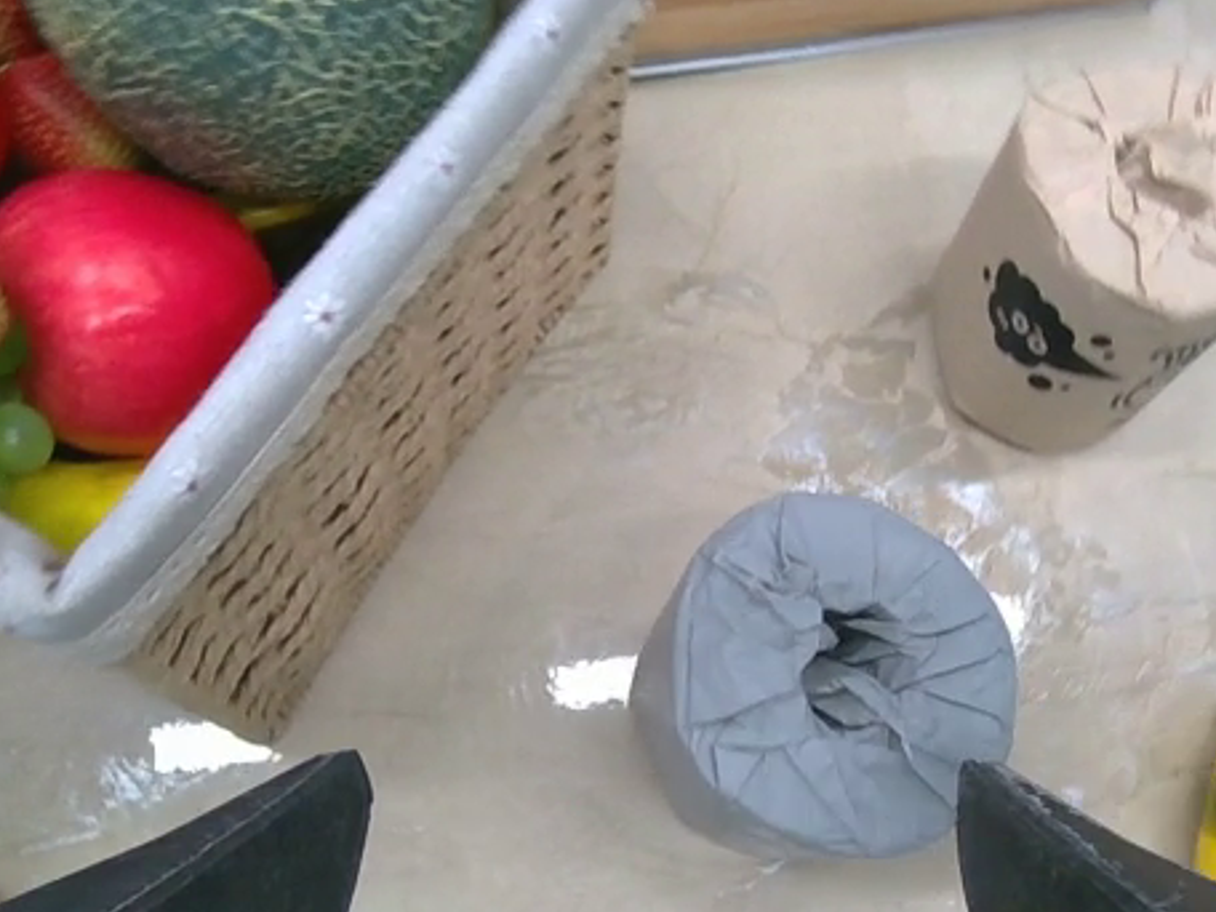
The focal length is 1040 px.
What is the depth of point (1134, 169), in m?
0.357
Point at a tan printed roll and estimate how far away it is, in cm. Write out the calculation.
Pixel: (1129, 222)
Edges: (999, 155), (1199, 355)
Apparent span = √((1199 - 999)² + (355 - 155)²) = 283 px
Physical span ≈ 10.1 cm
Depth = focal length · physical span / apparent span = 1040 · 10.1 / 283 = 37.1 cm
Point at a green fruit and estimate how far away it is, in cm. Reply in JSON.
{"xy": [329, 62], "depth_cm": 24.8}
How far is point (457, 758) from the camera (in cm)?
38.5
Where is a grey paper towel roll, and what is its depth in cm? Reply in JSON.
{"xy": [825, 670], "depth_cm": 30.5}
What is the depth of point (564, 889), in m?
0.380
